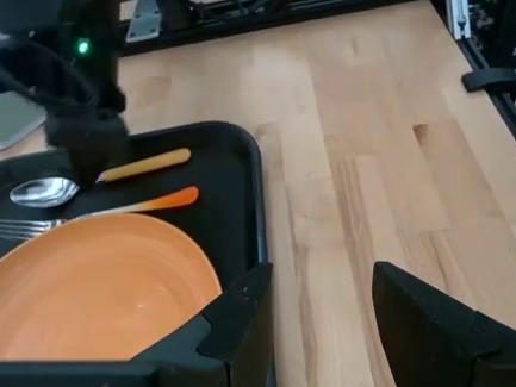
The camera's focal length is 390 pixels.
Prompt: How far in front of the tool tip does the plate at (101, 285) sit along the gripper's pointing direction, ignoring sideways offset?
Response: 203mm from the fingertips.

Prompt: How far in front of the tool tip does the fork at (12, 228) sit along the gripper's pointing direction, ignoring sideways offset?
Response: 279mm from the fingertips.

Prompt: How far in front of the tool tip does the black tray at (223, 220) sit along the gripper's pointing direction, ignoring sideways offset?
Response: 247mm from the fingertips.

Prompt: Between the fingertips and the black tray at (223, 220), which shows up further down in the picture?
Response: The fingertips are further down in the picture.

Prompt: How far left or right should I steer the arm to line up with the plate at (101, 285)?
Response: Around 177mm left.

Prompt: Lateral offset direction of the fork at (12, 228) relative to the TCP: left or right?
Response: The fork at (12, 228)? left.

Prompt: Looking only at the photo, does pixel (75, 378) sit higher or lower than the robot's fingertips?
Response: Pixel (75, 378) is lower in the photo.

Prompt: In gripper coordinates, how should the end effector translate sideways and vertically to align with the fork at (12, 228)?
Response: You'd move 304mm left and 93mm down.

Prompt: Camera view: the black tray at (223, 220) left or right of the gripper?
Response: That's left.

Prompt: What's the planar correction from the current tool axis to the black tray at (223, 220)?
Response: Shift 73mm left and 73mm down.

